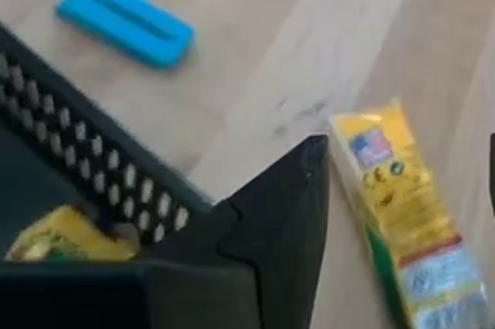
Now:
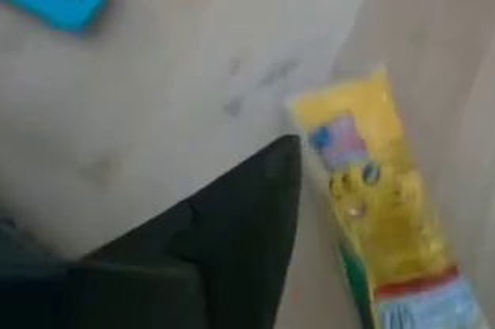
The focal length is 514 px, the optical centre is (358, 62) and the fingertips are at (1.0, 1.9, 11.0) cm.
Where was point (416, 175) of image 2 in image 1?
[429, 170]
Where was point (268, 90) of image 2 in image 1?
[305, 121]
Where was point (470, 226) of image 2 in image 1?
[467, 210]
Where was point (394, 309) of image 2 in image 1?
[416, 270]
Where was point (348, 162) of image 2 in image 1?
[378, 159]
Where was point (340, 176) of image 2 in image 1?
[373, 170]
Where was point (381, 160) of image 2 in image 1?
[404, 157]
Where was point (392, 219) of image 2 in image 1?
[412, 201]
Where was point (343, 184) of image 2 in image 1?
[375, 176]
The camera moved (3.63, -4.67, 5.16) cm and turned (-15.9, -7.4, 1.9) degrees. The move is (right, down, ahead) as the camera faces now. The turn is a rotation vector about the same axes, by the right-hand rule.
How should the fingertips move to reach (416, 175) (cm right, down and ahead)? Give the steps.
Match in image 1: (429, 170)
Lens distortion: small
Without the rotation = (429, 170) rotated by (15.9, 7.4, -1.9) degrees = (498, 23)
Shift in y = 23 - 175 = -152 px
Pixels from centre = 23 - 62 = -39 px
Depth = (focal length * move down - pixels from centre * move ahead) / shift = (514 * (-4.67) - (-39) * 5.16) / (-152) = (-2400.38 - (-201.24)) / (-152) = -2199.14 / (-152) = 14.5 cm
Right of the camera = (x - centre x) * depth / focal length = (416 - 358) * 14.5 / 514 = 1.6 cm
Down from the camera = (y - centre y) * depth / focal length = (175 - 62) * 14.5 / 514 = 3.2 cm
From the fingertips = (right, down, depth) - fingertips = (1.6, 3.2, 14.5) - (1.0, 1.9, 11.0) = (0.6, 1.3, 3.5) cm
Would the fingertips close on that exact spot? no
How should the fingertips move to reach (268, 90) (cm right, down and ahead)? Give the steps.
Match in image 1: (305, 121)
Lens distortion: small
Without the rotation = (305, 121) rotated by (15.9, 7.4, -1.9) degrees = (371, -22)
Shift in y = -22 - 90 = -112 px
Pixels from centre = -22 - 62 = -84 px
Depth = (focal length * move down - pixels from centre * move ahead) / shift = (514 * (-4.67) - (-84) * 5.16) / (-112) = (-2400.38 - (-433.44)) / (-112) = -1966.94 / (-112) = 17.6 cm
Right of the camera = (x - centre x) * depth / focal length = (268 - 358) * 17.6 / 514 = -3.1 cm
Down from the camera = (y - centre y) * depth / focal length = (90 - 62) * 17.6 / 514 = 1.0 cm
From the fingertips = (right, down, depth) - fingertips = (-3.1, 1.0, 17.6) - (1.0, 1.9, 11.0) = (-4.1, -0.9, 6.6) cm
Would the fingertips close on that exact spot? no
